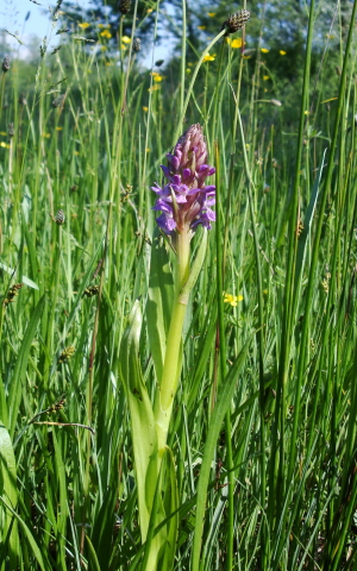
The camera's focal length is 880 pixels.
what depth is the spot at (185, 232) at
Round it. Approximately 54 cm
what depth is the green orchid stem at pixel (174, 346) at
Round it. Approximately 52 cm
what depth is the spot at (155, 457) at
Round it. Approximately 52 cm
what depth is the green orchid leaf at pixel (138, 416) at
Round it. Approximately 51 cm
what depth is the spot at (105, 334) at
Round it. Approximately 71 cm
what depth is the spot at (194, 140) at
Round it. Approximately 53 cm
